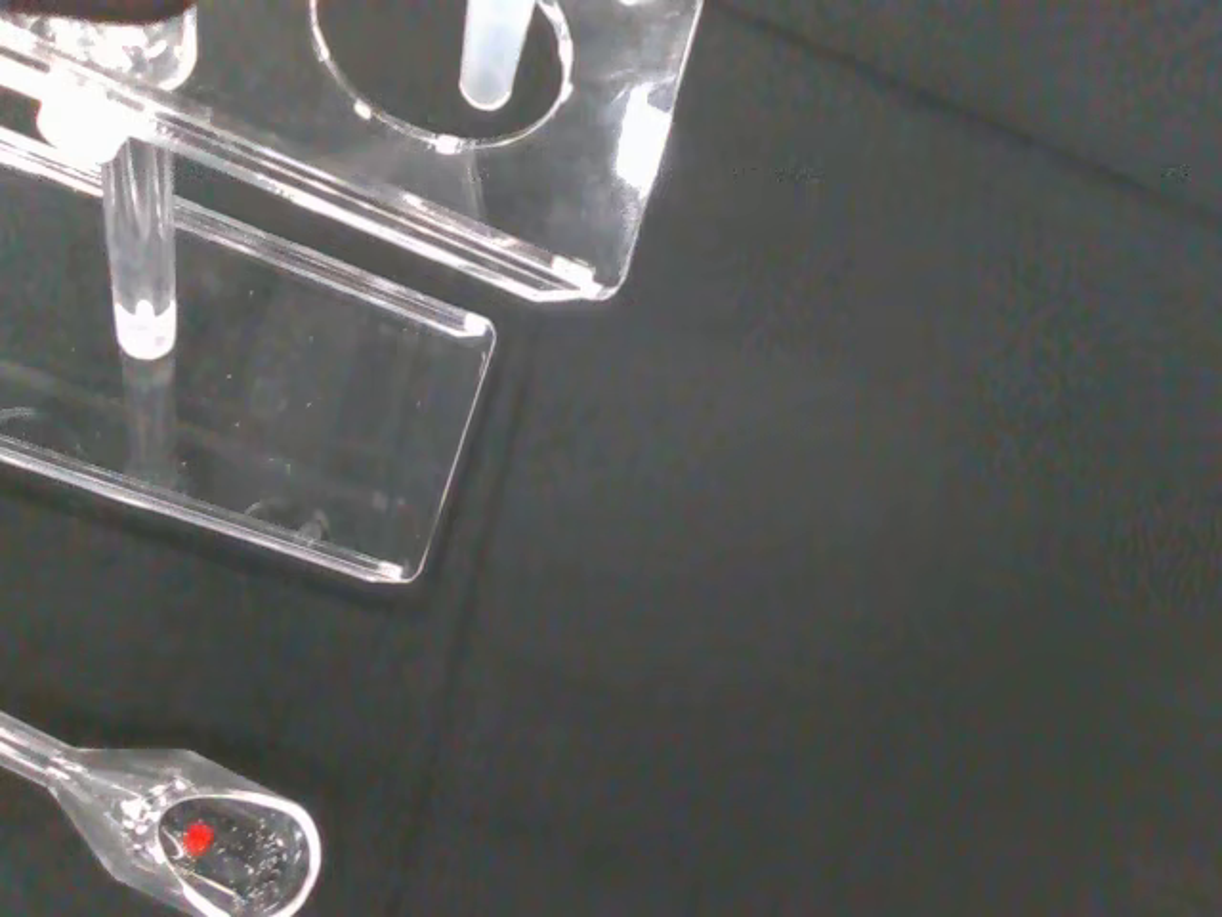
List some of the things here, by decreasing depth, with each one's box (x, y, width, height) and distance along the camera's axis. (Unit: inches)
clear acrylic rack: [0, 0, 701, 583]; 14.0 in
small red object: [183, 821, 33, 37]; 12.7 in
translucent white tube: [101, 139, 77, 222]; 10.6 in

